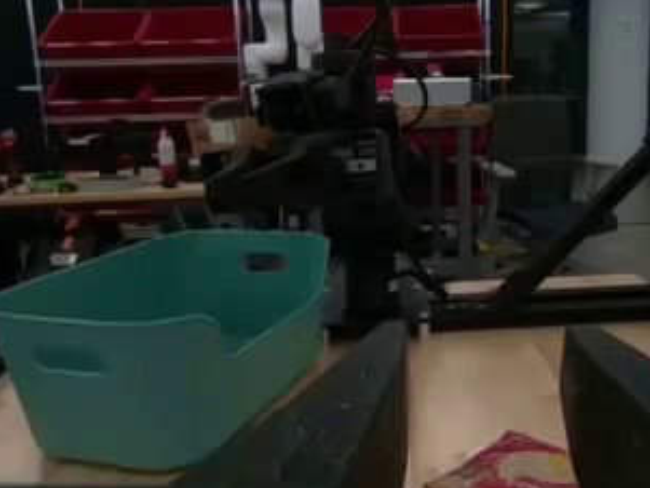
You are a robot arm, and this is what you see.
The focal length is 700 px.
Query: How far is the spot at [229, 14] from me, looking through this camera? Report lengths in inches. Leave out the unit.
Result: 142.4
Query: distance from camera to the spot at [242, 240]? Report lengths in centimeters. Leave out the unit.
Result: 72.1
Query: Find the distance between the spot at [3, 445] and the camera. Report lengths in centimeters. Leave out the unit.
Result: 58.7
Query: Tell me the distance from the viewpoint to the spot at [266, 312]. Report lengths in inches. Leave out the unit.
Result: 28.7
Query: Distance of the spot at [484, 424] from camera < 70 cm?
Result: Yes
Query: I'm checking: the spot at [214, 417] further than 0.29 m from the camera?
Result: Yes
